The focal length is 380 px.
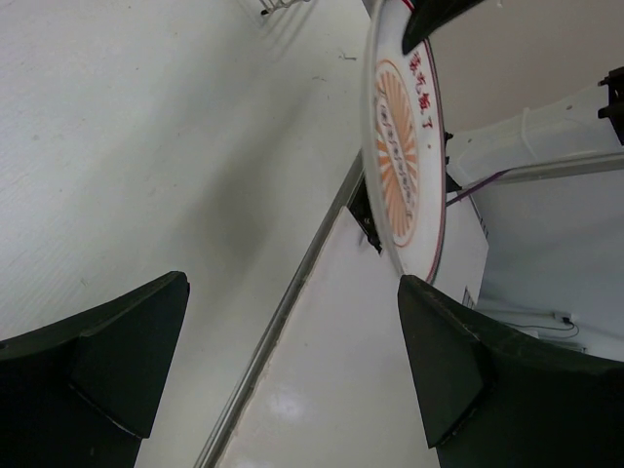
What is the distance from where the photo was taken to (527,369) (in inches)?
2.42

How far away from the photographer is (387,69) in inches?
8.72

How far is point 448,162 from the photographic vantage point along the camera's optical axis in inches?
20.80

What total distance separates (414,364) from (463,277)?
2.987 feet

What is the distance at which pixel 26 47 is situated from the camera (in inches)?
11.75

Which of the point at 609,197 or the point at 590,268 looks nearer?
the point at 609,197

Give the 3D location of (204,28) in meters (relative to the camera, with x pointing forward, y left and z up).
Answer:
(0.423, 0.112, 0.233)

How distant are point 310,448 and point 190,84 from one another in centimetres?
47.5

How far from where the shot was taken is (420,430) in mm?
748

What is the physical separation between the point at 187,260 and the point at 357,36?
50.0 centimetres

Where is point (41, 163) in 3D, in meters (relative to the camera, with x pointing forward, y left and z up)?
(0.302, 0.210, 0.059)

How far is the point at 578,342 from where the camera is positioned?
2.278 m

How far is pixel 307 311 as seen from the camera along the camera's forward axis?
1.701ft

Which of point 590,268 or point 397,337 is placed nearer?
point 397,337

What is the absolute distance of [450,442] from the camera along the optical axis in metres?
0.095

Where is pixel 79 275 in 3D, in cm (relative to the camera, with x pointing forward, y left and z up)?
(31.8, 18.9, -3.2)

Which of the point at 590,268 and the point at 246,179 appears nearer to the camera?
the point at 246,179

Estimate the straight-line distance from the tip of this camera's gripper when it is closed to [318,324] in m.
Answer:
0.398

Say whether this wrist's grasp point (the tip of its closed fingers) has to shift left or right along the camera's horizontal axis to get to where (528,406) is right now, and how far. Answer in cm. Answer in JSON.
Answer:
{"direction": "right", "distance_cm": 4.2}

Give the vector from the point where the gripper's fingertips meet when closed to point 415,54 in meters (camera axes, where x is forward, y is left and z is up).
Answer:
(0.106, -0.080, 0.140)

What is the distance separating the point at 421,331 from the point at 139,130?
338 mm

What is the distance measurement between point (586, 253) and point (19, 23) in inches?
51.91

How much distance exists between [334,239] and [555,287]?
124.0cm

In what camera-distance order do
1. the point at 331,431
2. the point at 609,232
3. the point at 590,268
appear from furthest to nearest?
1. the point at 590,268
2. the point at 609,232
3. the point at 331,431

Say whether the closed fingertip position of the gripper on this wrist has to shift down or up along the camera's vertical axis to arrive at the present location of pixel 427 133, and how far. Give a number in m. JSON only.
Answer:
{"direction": "up", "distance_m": 0.094}

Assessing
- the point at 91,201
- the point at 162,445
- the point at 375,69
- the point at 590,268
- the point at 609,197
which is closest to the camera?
the point at 375,69

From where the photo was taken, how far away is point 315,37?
0.569 meters
